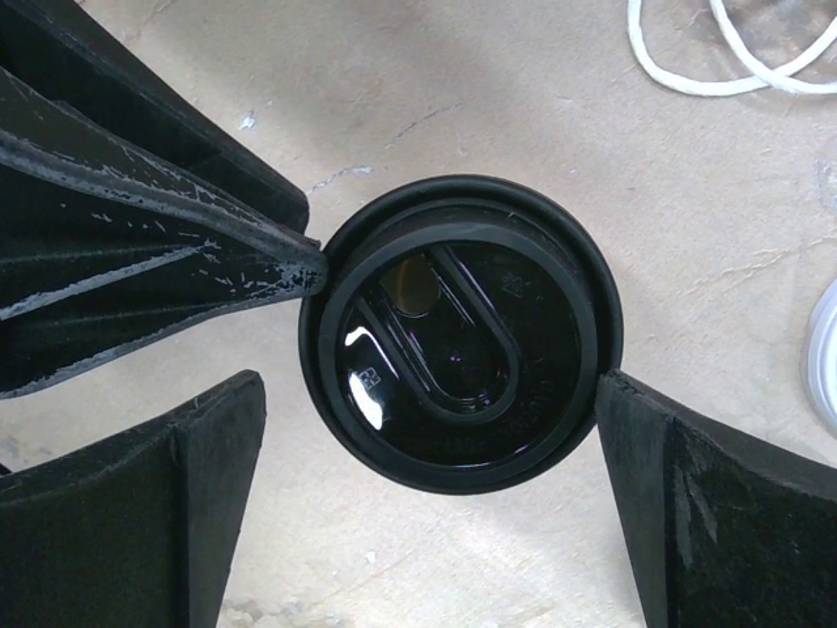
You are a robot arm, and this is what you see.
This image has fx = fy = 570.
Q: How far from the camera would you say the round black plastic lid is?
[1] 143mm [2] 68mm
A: 1
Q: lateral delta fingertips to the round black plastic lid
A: Right by 8mm
